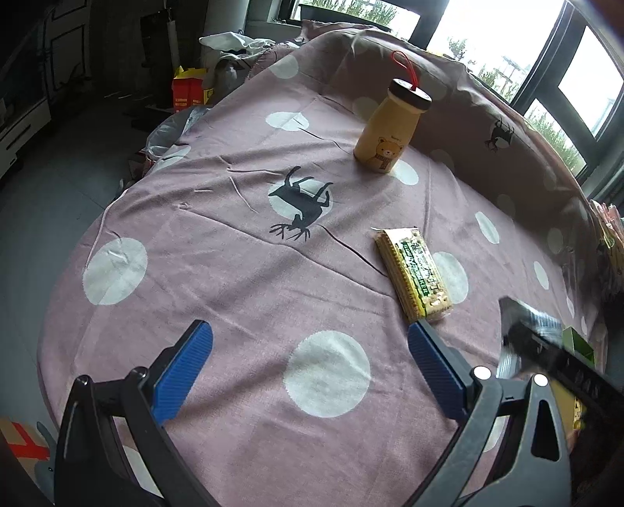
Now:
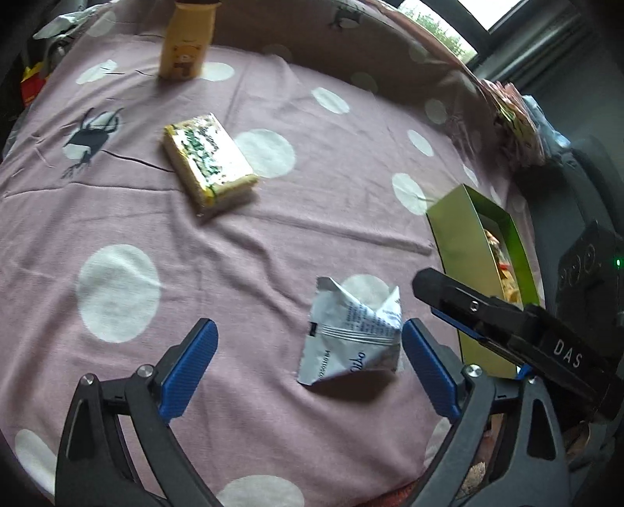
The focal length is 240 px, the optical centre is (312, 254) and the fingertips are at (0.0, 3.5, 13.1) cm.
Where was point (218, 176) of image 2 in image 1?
[428, 298]
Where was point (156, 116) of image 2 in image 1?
[366, 209]
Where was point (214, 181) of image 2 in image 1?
[426, 302]
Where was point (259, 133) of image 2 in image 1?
[446, 256]
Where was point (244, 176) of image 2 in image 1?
[443, 301]
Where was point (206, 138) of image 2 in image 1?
[417, 256]
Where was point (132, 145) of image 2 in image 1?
[349, 233]
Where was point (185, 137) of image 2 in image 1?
[403, 250]
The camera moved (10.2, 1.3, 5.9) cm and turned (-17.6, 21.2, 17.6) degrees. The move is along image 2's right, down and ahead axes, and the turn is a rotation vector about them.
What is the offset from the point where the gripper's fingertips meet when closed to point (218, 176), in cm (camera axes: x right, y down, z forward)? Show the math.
Same point in image 1: (428, 298)
Lens distortion: too large to triangulate
Depth by eye ≈ 17.6 cm
Right of the camera ≈ -7.6 cm
Down from the camera ≈ -6.3 cm
From the fingertips = (right, down, depth) - fingertips = (-7.6, -6.3, 17.6) - (0.0, 3.5, 13.1) = (-7.6, -9.8, 4.5) cm
Is that point where the fingertips would close? no
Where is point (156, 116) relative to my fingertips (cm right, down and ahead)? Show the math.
Same point in image 1: (366, 209)
Lens distortion: too large to triangulate
Depth by eye ≈ 18.2 cm
Right of the camera ≈ -16.7 cm
Down from the camera ≈ -14.7 cm
From the fingertips = (right, down, depth) - fingertips = (-16.7, -14.7, 18.2) - (0.0, 3.5, 13.1) = (-16.7, -18.2, 5.1) cm
Is that point where the fingertips would close? no
